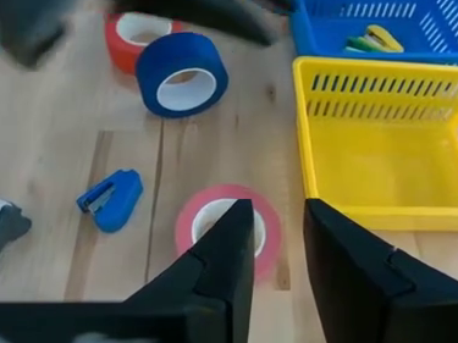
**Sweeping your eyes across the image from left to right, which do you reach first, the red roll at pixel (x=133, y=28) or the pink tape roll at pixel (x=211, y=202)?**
the red roll

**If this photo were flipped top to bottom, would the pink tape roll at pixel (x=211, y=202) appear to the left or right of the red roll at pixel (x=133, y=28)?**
right

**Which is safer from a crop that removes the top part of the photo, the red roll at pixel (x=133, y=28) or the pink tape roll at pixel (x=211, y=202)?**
the pink tape roll

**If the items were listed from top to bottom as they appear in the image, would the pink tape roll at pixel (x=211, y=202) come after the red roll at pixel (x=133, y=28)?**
yes

